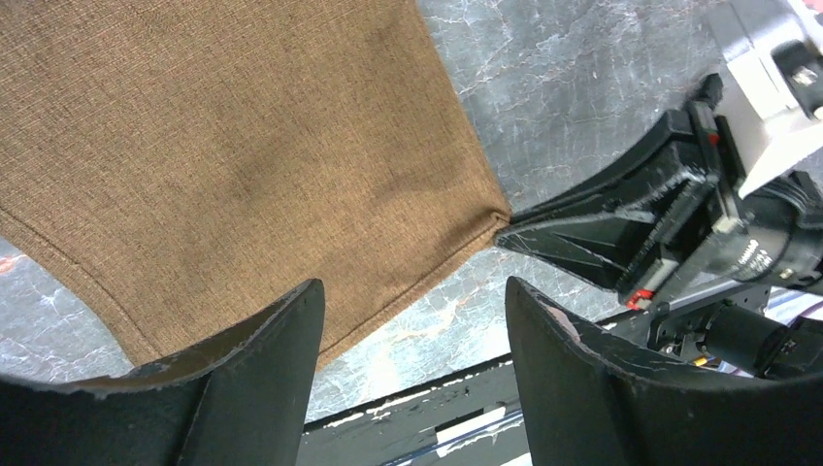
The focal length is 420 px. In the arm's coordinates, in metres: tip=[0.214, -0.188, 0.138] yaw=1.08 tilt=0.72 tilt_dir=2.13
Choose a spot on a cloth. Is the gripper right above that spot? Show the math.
Cloth: at (241, 154)
Spot straight below the gripper: (332, 214)
Offset right in the picture ≈ -0.049 m
Offset up in the picture ≈ 0.038 m
Picture right, in the arm's axes = (cos(yaw), sin(yaw)) = (cos(1.08), sin(1.08)) = (0.471, 0.882)
Picture up, in the arm's axes = (-sin(yaw), cos(yaw)) = (-0.882, 0.471)
Move = offset right × picture right + offset up × picture up = -0.049 × (0.471, 0.882) + 0.038 × (-0.882, 0.471) = (-0.057, -0.025) m
Target = tip + move = (0.214, -0.188) + (-0.057, -0.025) = (0.157, -0.213) m
Distance to move = √((-0.057)² + (-0.025)²) = 0.062 m
Lined up (within 0.02 m)? 0.062 ≥ 0.02, so no
